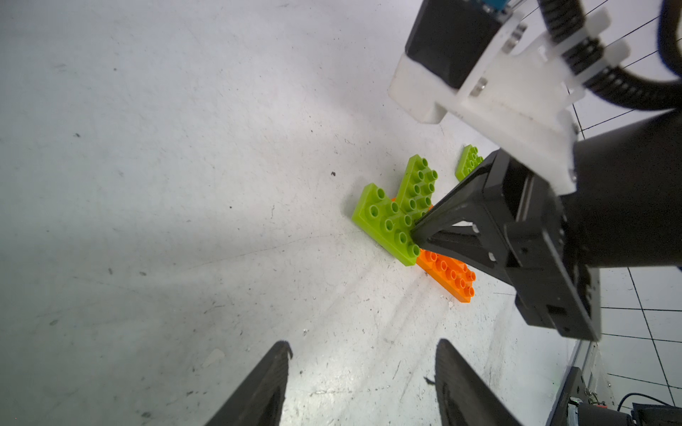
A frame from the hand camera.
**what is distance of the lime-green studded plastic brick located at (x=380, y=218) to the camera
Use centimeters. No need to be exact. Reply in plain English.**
Measured from the camera, the lime-green studded plastic brick located at (x=380, y=218) is 18 cm away.

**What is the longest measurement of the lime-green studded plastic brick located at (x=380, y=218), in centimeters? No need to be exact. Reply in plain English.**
Measured end to end, the lime-green studded plastic brick located at (x=380, y=218) is approximately 6 cm.

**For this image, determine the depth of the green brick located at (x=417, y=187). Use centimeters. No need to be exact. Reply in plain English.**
In camera coordinates, the green brick located at (x=417, y=187) has a depth of 21 cm.

